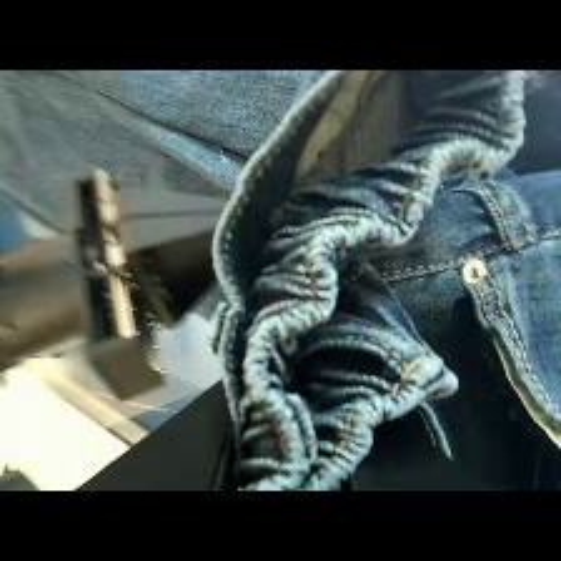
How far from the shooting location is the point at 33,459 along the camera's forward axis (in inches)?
31.18

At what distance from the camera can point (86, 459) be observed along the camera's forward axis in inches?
28.55

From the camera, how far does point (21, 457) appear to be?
810 millimetres

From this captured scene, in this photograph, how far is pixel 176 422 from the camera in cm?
13.0

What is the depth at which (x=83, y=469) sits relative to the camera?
2.392ft
